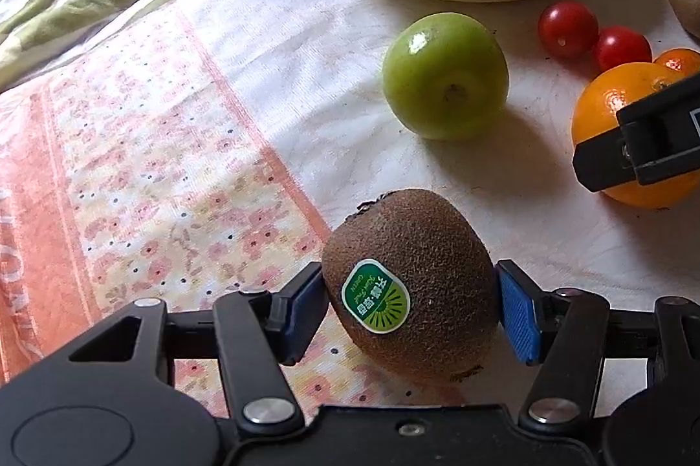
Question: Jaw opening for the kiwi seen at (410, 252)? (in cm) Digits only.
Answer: 4.6

